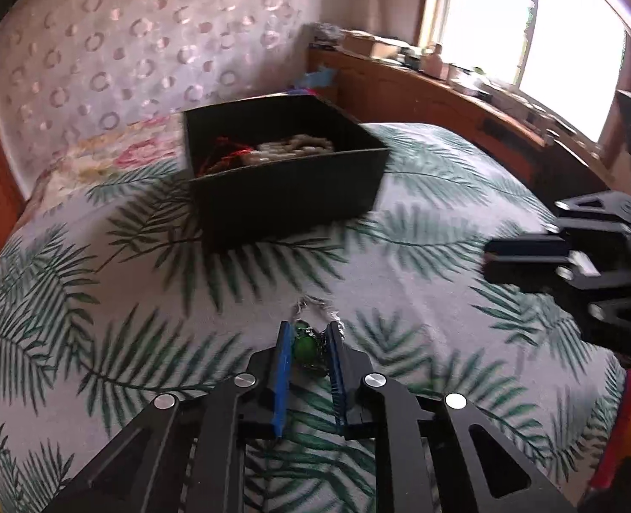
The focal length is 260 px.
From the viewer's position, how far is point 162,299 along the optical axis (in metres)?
0.134

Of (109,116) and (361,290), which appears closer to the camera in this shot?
(361,290)

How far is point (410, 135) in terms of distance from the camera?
32.4 cm

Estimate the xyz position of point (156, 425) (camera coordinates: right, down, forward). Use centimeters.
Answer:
(-4.2, 4.5, 5.0)

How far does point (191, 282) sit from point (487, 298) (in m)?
0.197

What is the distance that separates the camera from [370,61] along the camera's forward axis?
1.300 metres

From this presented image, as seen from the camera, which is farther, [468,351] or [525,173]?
[525,173]

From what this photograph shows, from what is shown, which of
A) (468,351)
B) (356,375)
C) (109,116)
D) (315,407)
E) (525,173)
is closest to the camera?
(356,375)

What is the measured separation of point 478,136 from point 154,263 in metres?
1.370

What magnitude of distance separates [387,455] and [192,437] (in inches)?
2.24

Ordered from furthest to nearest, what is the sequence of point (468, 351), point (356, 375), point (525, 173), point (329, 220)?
point (525, 173) > point (329, 220) > point (468, 351) > point (356, 375)

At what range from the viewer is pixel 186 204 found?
0.618 feet

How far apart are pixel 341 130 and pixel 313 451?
0.219 metres

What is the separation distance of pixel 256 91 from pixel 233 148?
1.988m

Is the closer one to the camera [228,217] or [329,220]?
[228,217]

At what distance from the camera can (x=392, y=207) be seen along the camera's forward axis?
8.19 inches

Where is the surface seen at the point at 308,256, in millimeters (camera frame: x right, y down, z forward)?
(-4, 0, 166)

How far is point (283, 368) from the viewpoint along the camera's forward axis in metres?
0.082

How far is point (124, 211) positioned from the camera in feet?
0.585

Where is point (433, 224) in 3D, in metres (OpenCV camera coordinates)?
(0.098, -0.027, 0.201)

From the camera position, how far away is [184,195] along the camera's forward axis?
0.194 metres

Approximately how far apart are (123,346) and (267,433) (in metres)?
0.106

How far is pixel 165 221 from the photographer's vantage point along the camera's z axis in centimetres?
17.4
